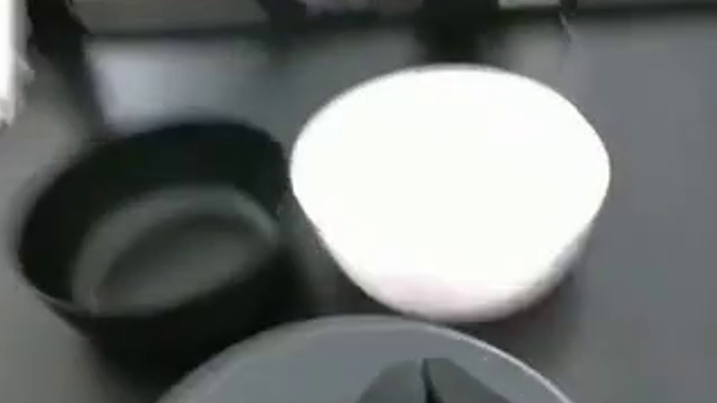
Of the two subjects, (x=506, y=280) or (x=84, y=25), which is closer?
(x=506, y=280)

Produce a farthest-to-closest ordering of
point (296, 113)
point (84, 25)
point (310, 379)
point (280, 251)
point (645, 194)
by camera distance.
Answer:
point (84, 25)
point (296, 113)
point (645, 194)
point (280, 251)
point (310, 379)

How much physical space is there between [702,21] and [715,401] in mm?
339

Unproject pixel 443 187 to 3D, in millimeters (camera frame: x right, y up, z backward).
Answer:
(48, 7, -420)

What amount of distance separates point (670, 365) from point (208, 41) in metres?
0.451

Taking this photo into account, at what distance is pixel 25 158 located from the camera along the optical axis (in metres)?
0.540

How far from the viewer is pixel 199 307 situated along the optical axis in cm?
34.5

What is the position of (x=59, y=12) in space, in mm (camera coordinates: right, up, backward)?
(-268, 169, -662)

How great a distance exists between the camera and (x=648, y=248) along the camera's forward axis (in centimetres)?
40.8

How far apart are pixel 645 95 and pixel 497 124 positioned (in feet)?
0.460

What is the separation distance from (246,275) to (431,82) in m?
0.178

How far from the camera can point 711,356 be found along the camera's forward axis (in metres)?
0.352

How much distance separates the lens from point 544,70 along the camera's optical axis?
1.777ft

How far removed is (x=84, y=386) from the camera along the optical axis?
38.0cm

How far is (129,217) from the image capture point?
46.3cm

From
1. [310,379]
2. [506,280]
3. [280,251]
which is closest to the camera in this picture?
[310,379]

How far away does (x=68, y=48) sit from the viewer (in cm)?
65.3

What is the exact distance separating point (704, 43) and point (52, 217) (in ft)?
1.525

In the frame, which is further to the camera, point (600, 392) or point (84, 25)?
point (84, 25)

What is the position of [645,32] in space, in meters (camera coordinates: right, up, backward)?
(0.217, 0.127, -0.565)

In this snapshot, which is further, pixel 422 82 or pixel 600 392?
pixel 422 82

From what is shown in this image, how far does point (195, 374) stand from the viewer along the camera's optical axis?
378 mm

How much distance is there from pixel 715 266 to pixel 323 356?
0.241 metres
